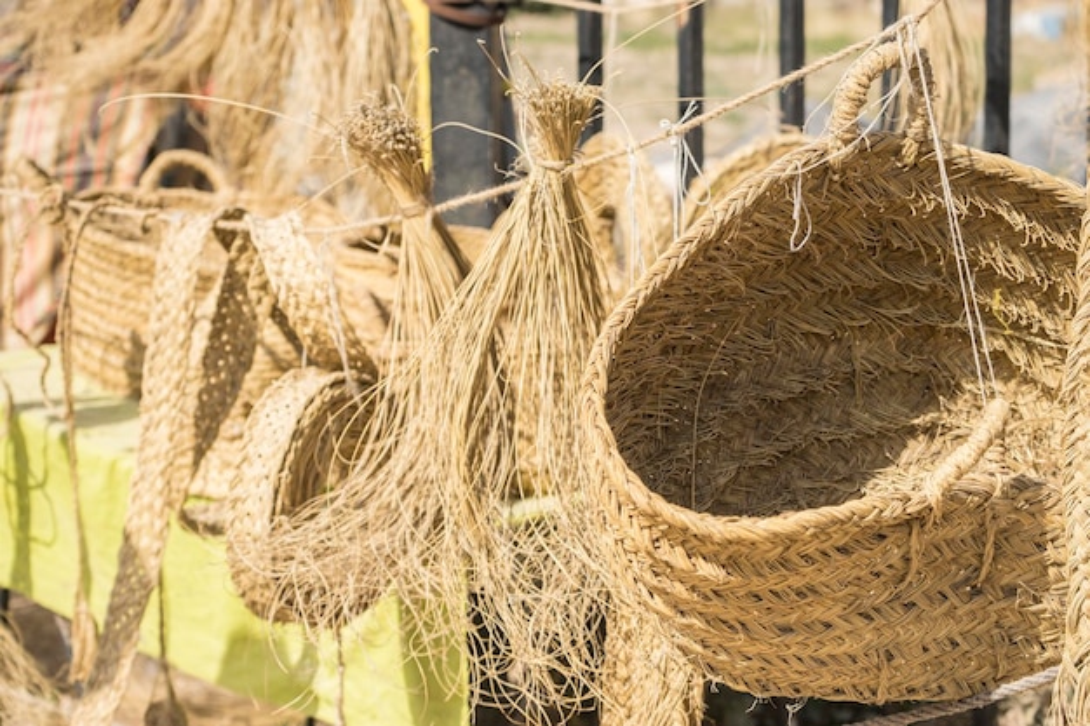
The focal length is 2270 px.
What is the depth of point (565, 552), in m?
1.455
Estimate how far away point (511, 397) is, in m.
1.508
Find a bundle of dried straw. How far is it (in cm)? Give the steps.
Position in the image: (333, 403)
Endpoints: (275, 617), (417, 126)
Size in pixels = sqrt((417 - 275)^2 + (617 - 126)^2) = 511 px
True size: about 34.5 cm
Depth = focal length * true size / size in pixels = 2270 * 34.5 / 511 = 153.3 cm
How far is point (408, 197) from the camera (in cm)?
153.7
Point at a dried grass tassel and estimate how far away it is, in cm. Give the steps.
Position in the image: (484, 448)
Endpoints: (479, 699), (563, 82)
Size in pixels = sqrt((563 - 479)^2 + (699 - 82)^2) = 623 px
True size: about 40.4 cm
Depth = focal length * true size / size in pixels = 2270 * 40.4 / 623 = 147.2 cm
